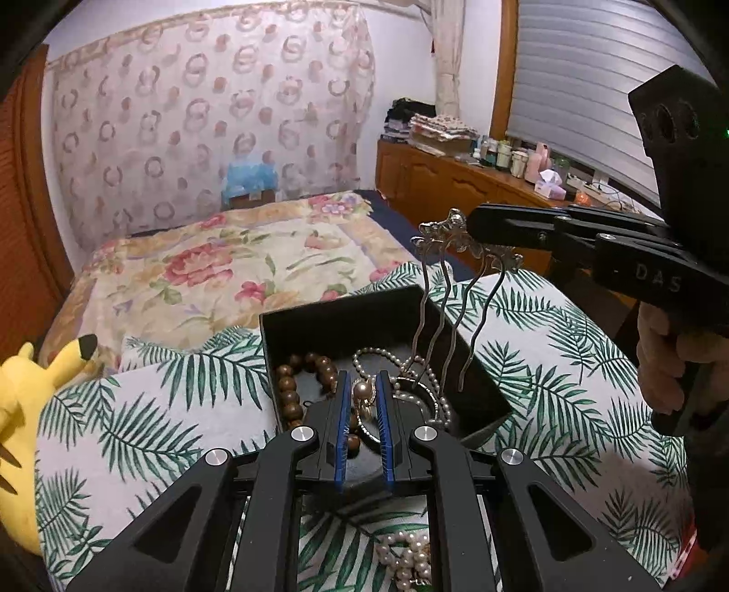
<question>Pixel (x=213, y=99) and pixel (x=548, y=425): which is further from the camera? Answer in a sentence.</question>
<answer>Depth comparison of pixel (x=213, y=99) and pixel (x=548, y=425): the farther is pixel (x=213, y=99).</answer>
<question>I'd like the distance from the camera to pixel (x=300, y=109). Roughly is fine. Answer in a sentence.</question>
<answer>Pixel (x=300, y=109) is at a depth of 1.5 m.</answer>
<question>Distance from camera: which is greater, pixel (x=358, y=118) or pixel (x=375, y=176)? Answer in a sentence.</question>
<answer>Of pixel (x=358, y=118) and pixel (x=375, y=176), the camera is farther from pixel (x=375, y=176).</answer>
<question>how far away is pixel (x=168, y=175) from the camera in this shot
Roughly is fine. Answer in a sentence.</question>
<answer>Relative to the camera, pixel (x=168, y=175) sits at a depth of 1.3 m.</answer>
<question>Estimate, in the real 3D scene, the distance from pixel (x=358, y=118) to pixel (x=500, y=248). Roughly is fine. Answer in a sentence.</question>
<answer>Pixel (x=500, y=248) lies at a distance from pixel (x=358, y=118) of about 2.1 m.</answer>
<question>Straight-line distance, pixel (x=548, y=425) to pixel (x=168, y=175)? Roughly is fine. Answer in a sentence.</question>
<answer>The vector from pixel (x=548, y=425) to pixel (x=168, y=175) has a length of 2.1 m.</answer>
